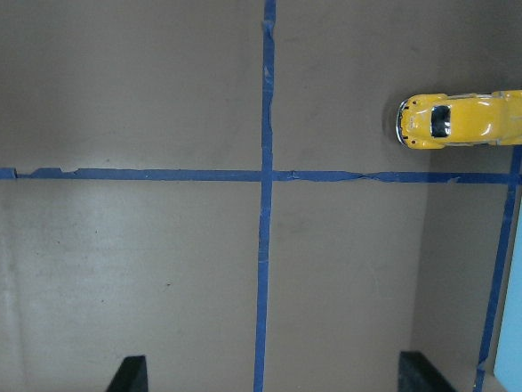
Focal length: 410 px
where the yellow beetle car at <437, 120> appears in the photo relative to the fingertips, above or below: Above.
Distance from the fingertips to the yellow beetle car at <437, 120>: 28 centimeters.
